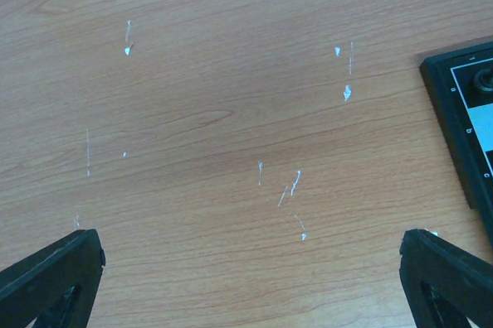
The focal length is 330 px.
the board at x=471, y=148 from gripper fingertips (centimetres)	20
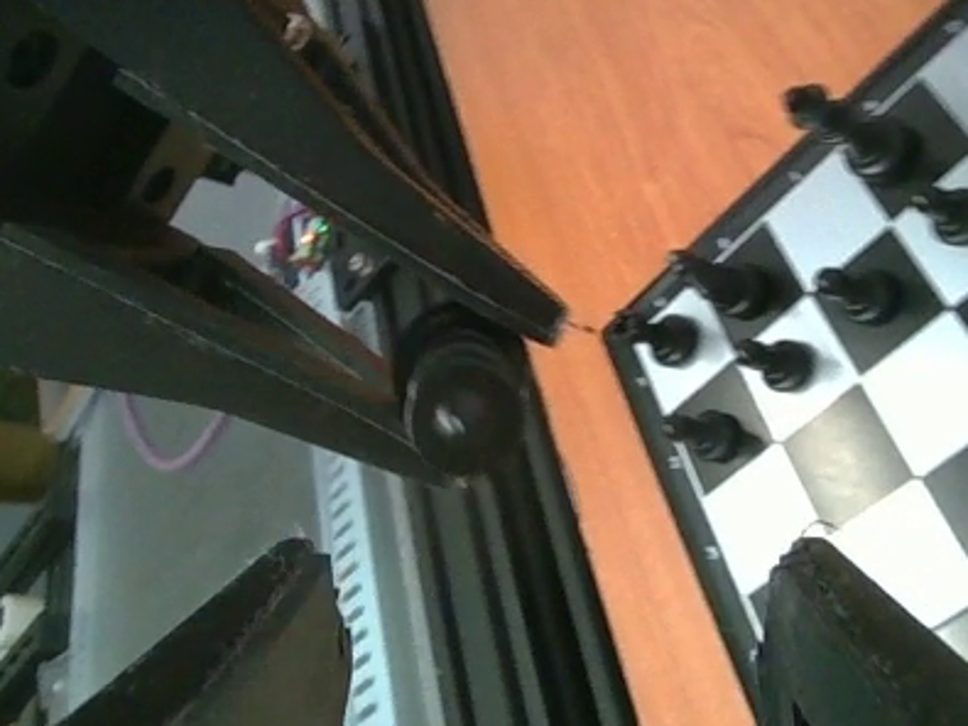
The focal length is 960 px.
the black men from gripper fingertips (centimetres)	19
